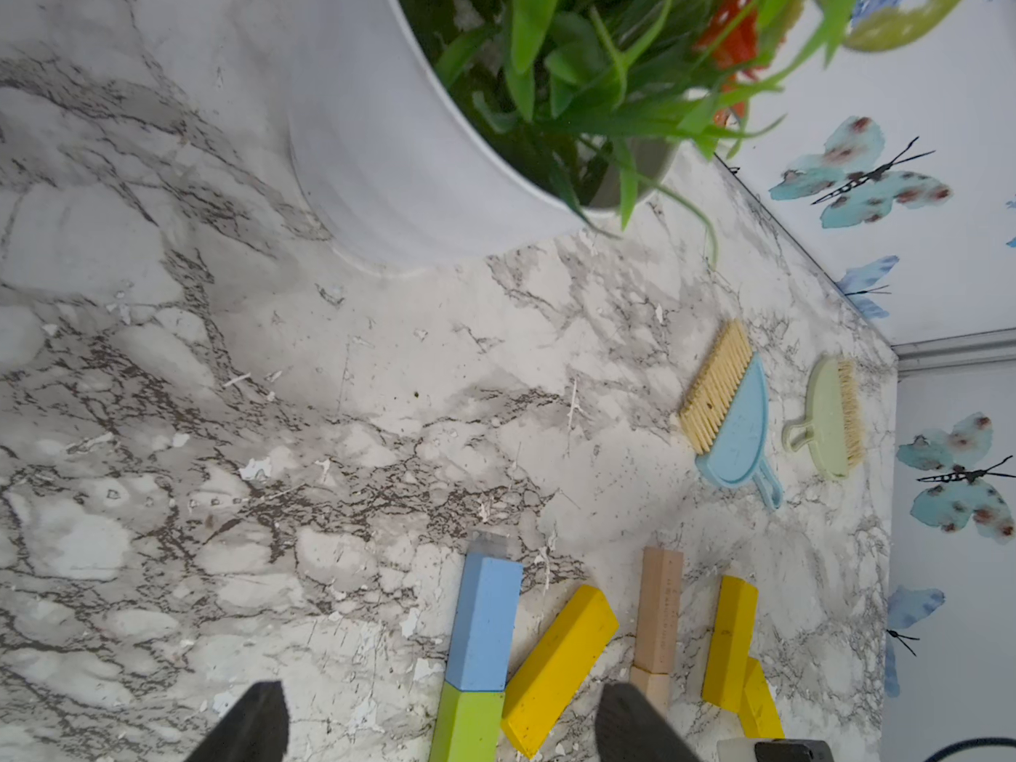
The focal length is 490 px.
**Could you tell me the width of the smooth yellow wooden bar seen at 555,669?**
34mm

**From the image, estimate how long the smooth yellow wooden bar seen at 555,669 really is.**
93mm

**Along the viewing direction, how far away is the green dustpan seen at 821,430?**
496mm

